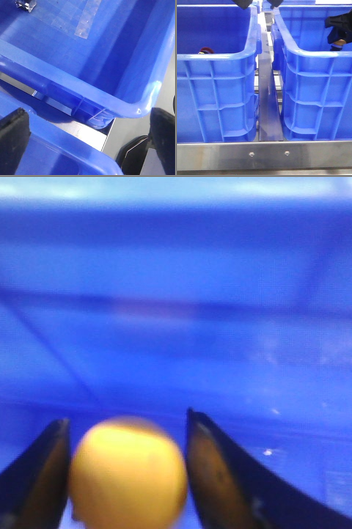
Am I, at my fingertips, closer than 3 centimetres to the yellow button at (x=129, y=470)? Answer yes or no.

yes

